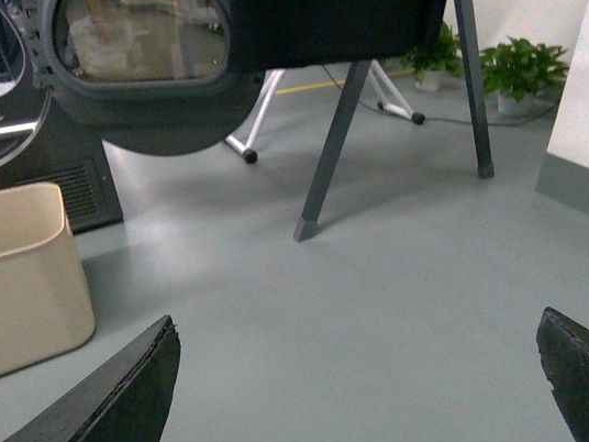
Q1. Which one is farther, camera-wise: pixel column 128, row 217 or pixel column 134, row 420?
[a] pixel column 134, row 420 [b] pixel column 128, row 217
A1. [b]

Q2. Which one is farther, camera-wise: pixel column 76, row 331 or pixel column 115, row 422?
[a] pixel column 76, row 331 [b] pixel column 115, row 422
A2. [a]

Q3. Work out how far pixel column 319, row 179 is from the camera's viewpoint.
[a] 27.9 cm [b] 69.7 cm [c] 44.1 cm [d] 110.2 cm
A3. [d]

